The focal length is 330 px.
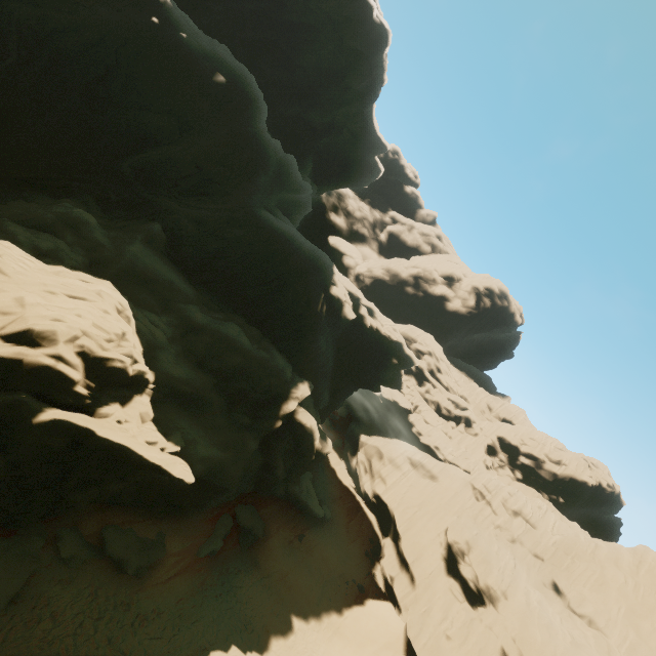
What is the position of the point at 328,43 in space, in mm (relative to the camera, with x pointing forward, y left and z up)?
(36906, -58, 32005)

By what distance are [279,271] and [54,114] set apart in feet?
57.0

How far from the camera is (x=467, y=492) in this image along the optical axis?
40125 millimetres

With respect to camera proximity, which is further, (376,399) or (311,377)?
(376,399)

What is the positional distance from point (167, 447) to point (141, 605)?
9.30 metres

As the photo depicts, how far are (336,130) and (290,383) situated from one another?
40819 mm

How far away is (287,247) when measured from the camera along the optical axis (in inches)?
1164

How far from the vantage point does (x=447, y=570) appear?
31.5 m

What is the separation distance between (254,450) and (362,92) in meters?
47.8

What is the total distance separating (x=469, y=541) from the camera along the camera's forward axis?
31.6 meters

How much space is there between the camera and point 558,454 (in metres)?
51.7

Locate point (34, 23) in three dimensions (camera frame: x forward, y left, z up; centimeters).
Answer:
(1691, 1514, 1572)

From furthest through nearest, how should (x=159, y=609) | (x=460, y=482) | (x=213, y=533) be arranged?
(x=460, y=482) → (x=213, y=533) → (x=159, y=609)

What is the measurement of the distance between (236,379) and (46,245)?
40.8 feet

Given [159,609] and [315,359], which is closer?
[159,609]

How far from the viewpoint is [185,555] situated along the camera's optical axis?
802 inches

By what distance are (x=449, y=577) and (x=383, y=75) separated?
6076cm

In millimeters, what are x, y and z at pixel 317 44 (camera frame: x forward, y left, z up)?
(36531, 1199, 31565)

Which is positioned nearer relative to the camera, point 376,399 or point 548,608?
point 548,608

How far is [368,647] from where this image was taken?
25.4m

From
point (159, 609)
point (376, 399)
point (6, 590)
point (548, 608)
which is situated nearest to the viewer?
point (6, 590)

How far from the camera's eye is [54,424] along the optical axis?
11.3 m

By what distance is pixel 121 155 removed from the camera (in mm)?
22719
